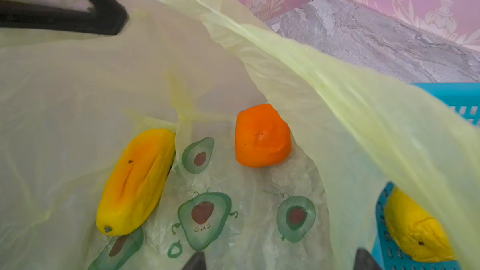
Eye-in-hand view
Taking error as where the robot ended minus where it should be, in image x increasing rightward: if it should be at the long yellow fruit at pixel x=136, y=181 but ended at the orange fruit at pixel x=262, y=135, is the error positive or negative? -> positive
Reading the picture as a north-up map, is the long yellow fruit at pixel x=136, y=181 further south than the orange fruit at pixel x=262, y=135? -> yes
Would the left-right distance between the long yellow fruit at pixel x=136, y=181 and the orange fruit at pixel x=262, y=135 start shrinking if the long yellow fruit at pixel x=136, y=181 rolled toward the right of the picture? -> yes
